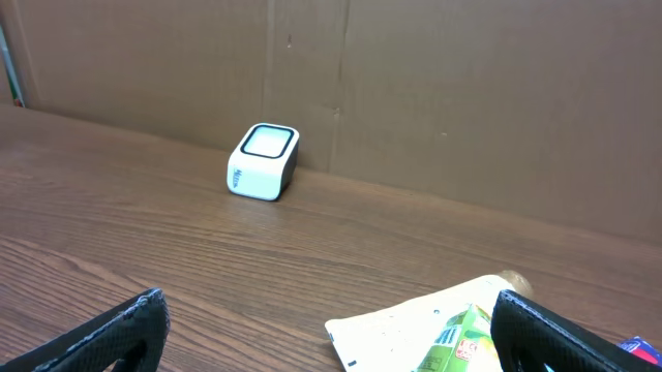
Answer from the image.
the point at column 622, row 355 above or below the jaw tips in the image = below
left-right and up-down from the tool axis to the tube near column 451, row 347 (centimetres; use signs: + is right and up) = [+9, -14]
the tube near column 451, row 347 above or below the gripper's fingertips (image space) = below
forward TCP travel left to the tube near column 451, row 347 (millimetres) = 98
